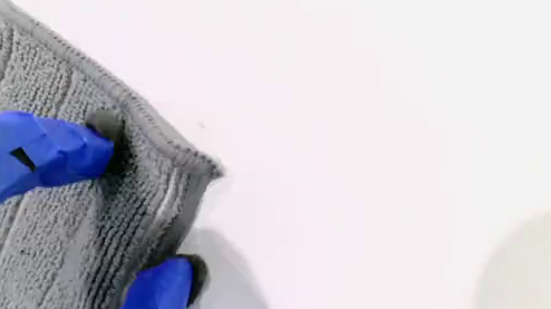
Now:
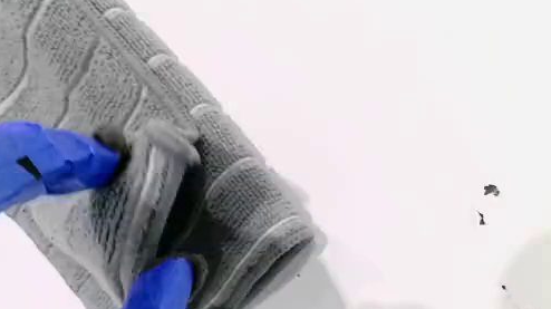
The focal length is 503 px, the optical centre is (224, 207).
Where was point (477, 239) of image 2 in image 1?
out of view
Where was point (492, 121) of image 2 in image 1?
out of view
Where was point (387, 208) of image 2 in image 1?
out of view
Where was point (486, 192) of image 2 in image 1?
out of view
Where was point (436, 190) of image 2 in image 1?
out of view
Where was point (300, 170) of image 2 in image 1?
out of view
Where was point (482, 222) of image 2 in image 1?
out of view
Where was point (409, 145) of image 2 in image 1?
out of view
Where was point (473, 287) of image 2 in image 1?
out of view
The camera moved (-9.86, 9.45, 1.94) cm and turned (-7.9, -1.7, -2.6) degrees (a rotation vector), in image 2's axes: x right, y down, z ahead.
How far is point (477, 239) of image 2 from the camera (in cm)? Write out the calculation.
In image 1: out of view, so can't triangulate
Estimated depth ~ 15.2 cm
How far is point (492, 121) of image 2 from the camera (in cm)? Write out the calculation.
In image 1: out of view, so can't triangulate
Estimated depth ~ 14.5 cm
